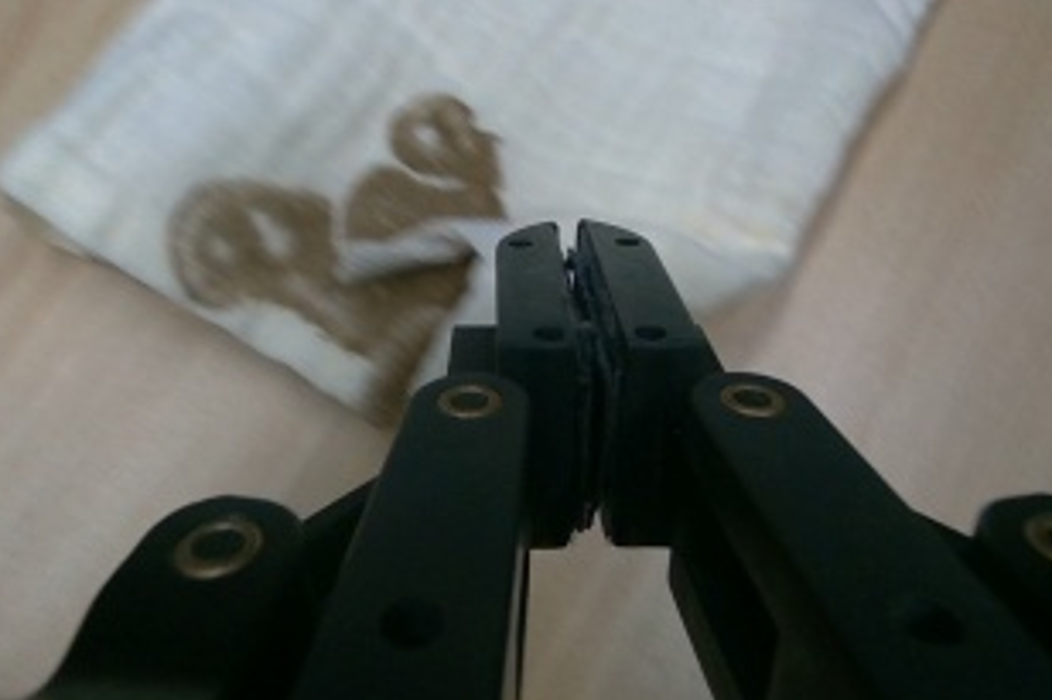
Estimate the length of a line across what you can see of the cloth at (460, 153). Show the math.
Actual size: about 17.8 cm
Opposite edges: (11, 153), (841, 153)
Size in the image = 841 - 11 = 830 px
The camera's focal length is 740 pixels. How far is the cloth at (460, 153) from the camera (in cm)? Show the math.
Distance from the camera = focal length * actual size / size in the image = 740 * 17.8 / 830 = 15.9 cm
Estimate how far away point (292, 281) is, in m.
0.15
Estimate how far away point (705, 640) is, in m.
0.07
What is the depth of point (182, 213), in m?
0.15
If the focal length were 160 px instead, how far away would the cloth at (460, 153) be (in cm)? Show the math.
Distance from the camera = focal length * actual size / size in the image = 160 * 17.8 / 830 = 3.4 cm
